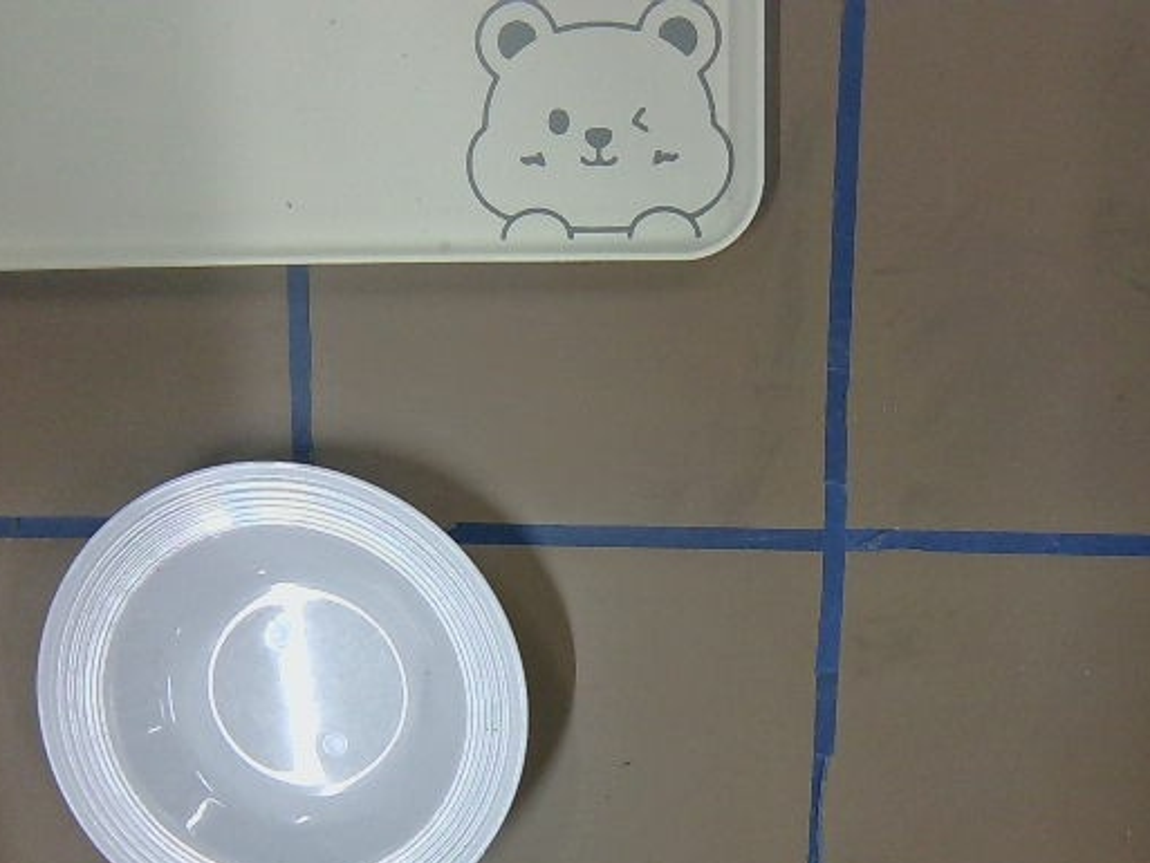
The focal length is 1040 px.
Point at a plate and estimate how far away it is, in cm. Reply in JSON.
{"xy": [279, 698], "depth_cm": 49.5}
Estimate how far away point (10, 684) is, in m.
0.50
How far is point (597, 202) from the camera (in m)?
0.46
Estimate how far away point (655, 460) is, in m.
0.47
